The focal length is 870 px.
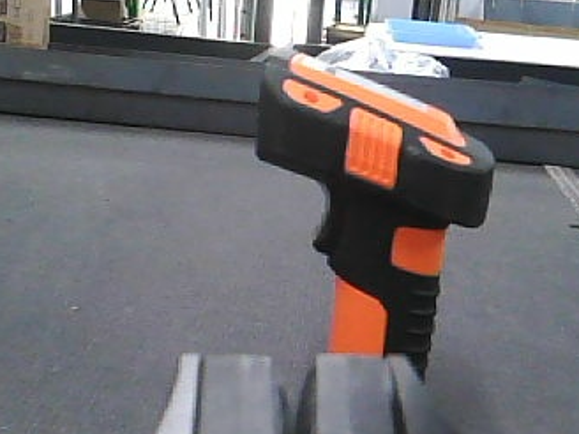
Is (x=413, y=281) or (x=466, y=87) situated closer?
(x=413, y=281)

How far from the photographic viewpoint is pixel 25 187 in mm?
772

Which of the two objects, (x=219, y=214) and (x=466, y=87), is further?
(x=466, y=87)

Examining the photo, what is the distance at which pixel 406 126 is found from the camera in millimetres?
342

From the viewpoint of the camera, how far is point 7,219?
694mm

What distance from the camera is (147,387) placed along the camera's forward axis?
1.532ft

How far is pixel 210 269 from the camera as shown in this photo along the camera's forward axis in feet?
2.052

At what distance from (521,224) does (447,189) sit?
44.4 centimetres

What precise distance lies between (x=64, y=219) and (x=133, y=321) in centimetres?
19.4

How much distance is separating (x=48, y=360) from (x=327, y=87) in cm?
24.5

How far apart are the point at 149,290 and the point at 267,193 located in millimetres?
235

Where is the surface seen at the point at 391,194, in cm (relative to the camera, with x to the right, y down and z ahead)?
(4.0, -0.9, 34.0)

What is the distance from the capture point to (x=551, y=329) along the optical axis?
56.4 cm

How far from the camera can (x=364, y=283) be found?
37.0 cm

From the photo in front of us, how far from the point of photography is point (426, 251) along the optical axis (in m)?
0.361

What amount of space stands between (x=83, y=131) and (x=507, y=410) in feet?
2.092

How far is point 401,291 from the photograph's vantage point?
0.367 meters

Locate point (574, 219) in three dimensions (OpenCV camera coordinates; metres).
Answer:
(0.253, 0.002, 0.779)

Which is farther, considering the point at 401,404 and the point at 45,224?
the point at 45,224

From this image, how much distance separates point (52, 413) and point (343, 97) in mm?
221

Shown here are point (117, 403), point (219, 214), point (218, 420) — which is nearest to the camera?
point (218, 420)

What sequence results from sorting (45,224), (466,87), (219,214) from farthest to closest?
(466,87) → (219,214) → (45,224)

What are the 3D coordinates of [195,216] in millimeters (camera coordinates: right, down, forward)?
(-79, -1, 731)
